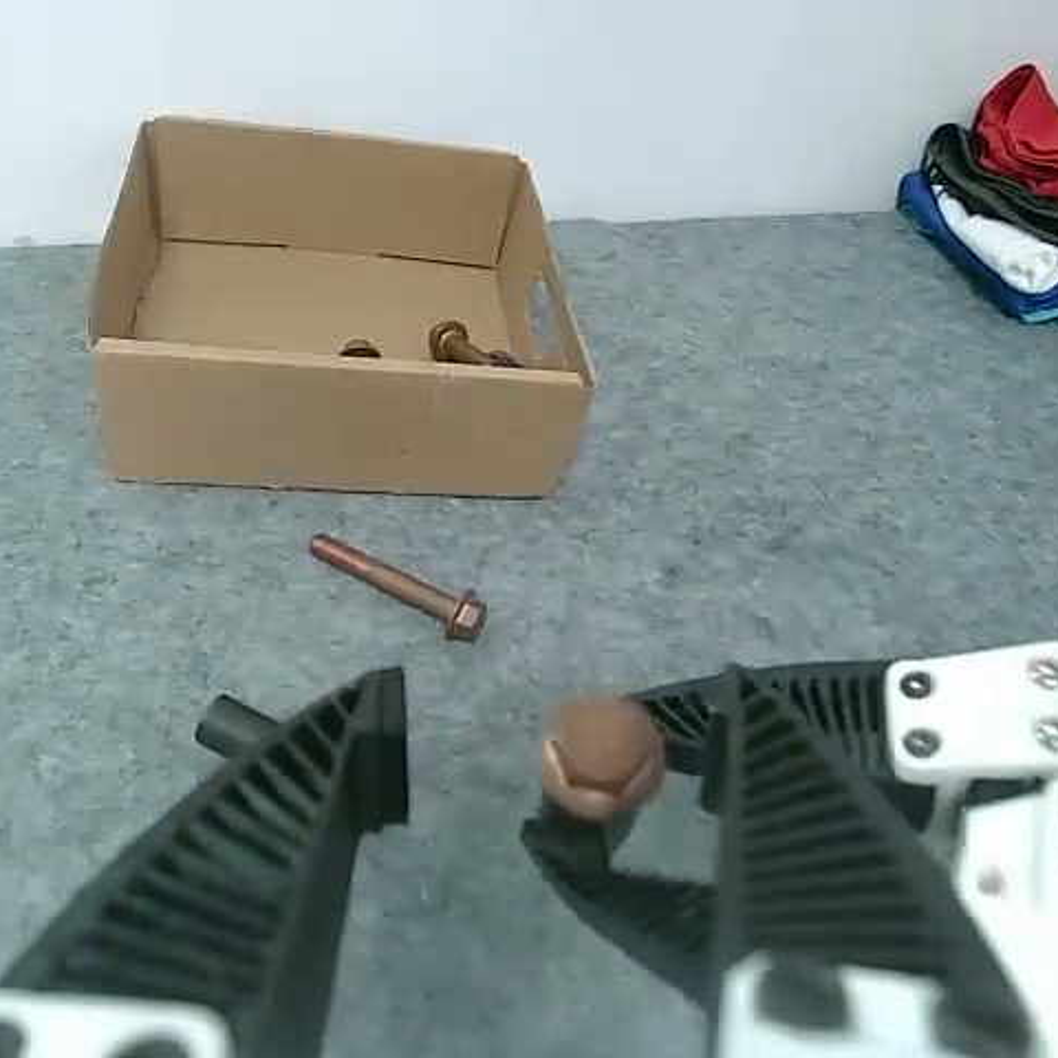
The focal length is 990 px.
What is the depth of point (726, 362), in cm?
53.7
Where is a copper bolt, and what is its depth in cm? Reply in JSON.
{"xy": [459, 611], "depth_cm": 37.0}
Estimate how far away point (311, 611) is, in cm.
37.6
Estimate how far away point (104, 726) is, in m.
0.329
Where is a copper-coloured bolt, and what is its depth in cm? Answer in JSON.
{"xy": [600, 750], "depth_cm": 15.4}
